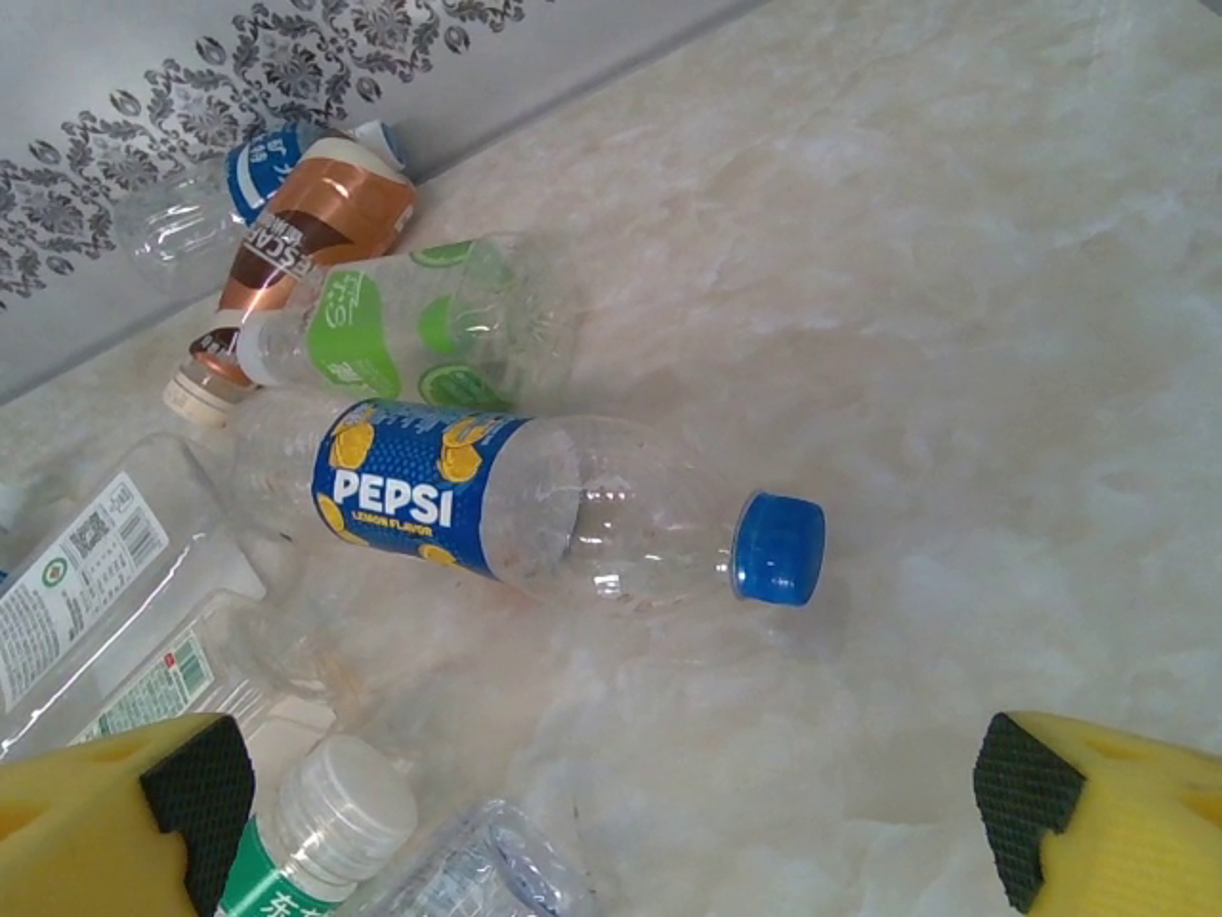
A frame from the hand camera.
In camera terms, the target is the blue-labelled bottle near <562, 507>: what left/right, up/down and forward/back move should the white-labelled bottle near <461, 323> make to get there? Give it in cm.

4.1 centimetres right, then 6.5 centimetres down, then 5.3 centimetres back.

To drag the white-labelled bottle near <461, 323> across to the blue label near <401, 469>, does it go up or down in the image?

Down.

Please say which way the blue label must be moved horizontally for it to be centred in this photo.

Right.

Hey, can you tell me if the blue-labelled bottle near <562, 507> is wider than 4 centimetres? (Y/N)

Y.

